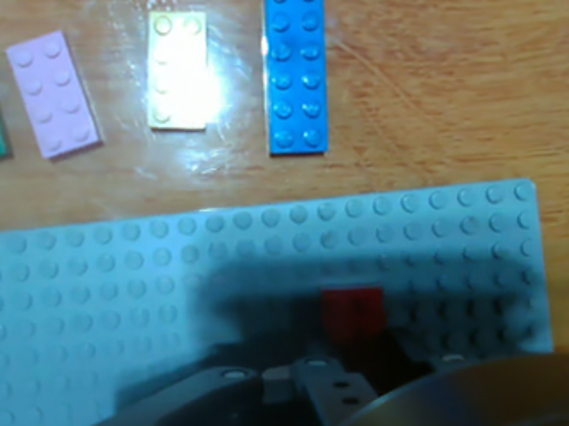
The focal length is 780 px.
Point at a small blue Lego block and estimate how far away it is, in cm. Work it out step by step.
Pixel: (294, 60)
Opposite edges: (265, 67), (325, 65)
Size in the image = sqrt((325 - 265)^2 + (67 - 65)^2) = 60 px
True size: about 1.7 cm
Distance = focal length * true size / size in the image = 780 * 1.7 / 60 = 22.1 cm
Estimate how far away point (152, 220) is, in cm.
22.1
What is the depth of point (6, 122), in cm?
22.3
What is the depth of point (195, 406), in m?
0.123
